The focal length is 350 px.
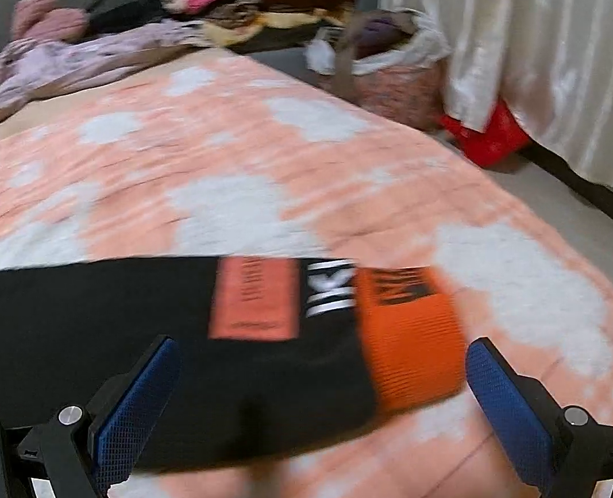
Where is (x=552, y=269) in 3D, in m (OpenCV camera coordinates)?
(0.168, 0.015, 0.199)

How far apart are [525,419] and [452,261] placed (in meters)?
0.15

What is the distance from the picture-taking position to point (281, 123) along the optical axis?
13.80 inches

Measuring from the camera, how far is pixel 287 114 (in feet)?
1.21

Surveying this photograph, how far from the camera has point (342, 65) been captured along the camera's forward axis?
119.8cm

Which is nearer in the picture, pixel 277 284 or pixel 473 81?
pixel 277 284

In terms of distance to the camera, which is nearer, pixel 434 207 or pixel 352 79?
pixel 434 207

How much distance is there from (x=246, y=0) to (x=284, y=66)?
1.220ft

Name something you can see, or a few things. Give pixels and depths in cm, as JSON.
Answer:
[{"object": "patterned bag", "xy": [401, 78], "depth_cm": 114.4}]

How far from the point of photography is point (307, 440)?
0.14 m

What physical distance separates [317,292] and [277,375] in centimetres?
5.2

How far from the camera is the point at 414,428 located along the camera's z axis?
0.14 meters

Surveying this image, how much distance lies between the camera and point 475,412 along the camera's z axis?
0.14 m

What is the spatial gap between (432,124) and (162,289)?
1321mm

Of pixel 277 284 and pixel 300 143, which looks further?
pixel 300 143

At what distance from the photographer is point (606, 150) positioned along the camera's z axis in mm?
848

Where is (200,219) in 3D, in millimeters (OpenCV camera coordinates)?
(-74, -20, 236)

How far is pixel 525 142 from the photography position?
3.775 feet
